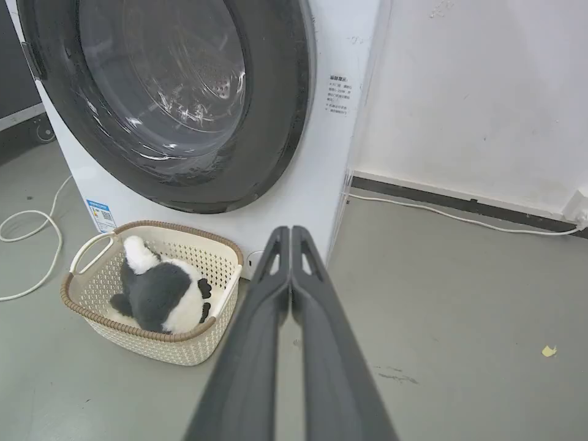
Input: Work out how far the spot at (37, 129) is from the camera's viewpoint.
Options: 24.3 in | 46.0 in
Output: 46.0 in
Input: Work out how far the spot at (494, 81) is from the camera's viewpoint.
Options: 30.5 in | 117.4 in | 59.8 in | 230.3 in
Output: 30.5 in
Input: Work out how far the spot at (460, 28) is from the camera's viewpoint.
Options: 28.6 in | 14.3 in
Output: 28.6 in
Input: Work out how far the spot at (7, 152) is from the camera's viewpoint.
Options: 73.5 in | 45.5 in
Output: 45.5 in
